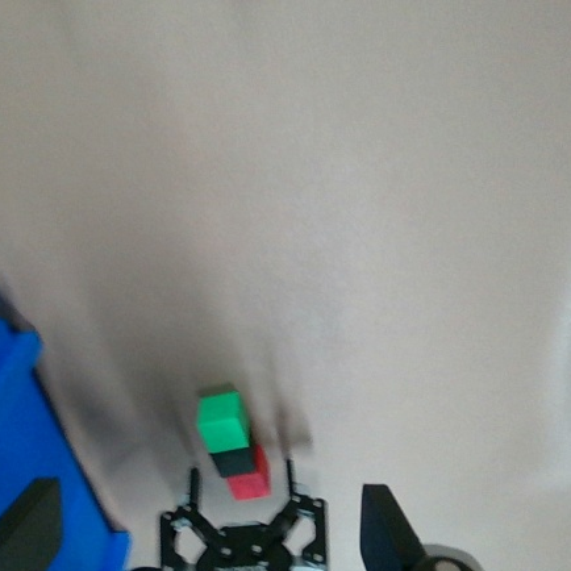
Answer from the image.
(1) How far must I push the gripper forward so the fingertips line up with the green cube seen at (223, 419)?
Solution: 10.1 in
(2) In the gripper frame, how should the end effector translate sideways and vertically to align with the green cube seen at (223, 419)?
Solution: 0.3 in to the left and 1.6 in down
